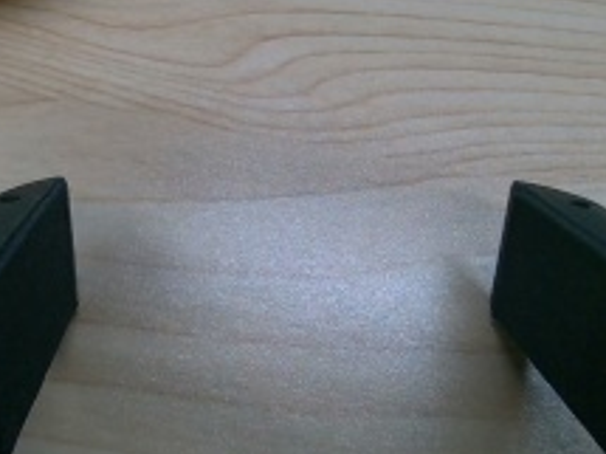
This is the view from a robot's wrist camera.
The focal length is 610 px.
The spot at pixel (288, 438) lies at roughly 0.095 meters from the camera.
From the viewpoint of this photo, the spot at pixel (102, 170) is 0.111 meters away.
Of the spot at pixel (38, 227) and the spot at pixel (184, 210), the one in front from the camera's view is the spot at pixel (38, 227).
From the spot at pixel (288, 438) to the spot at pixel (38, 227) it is 0.049 meters.
